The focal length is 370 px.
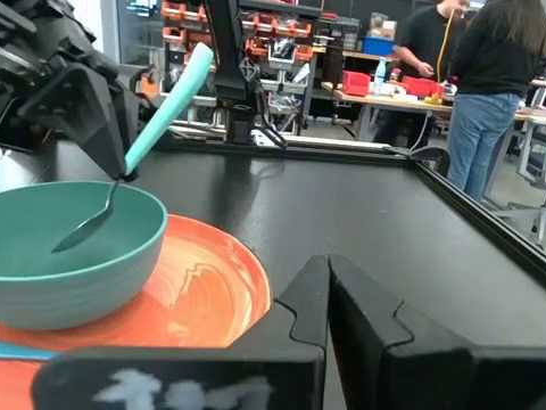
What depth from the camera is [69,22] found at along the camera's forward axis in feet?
1.00

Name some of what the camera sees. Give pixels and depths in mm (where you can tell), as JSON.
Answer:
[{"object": "teal handle", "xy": [174, 98], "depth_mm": 274}, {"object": "green bowl", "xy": [38, 268]}]

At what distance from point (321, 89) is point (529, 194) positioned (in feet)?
5.86

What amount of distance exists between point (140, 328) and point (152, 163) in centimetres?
38.0

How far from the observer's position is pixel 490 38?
1.55 metres

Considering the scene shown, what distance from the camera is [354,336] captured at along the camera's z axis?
73mm

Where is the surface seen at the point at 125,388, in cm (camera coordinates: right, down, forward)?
(-1.4, 1.7, 3.5)

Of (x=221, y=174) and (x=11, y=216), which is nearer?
(x=11, y=216)

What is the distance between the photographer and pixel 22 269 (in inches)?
11.78

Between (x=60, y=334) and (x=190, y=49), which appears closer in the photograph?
(x=60, y=334)

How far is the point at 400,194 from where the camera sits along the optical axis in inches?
23.83

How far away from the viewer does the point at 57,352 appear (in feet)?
0.81

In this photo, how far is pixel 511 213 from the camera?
225.2 cm

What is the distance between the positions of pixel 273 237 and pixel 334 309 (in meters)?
0.35

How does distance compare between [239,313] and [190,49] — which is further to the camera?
[190,49]

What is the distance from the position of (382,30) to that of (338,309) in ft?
12.49

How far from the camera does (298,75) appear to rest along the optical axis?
6.584ft

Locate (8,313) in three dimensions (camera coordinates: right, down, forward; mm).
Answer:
(-158, 65, 224)
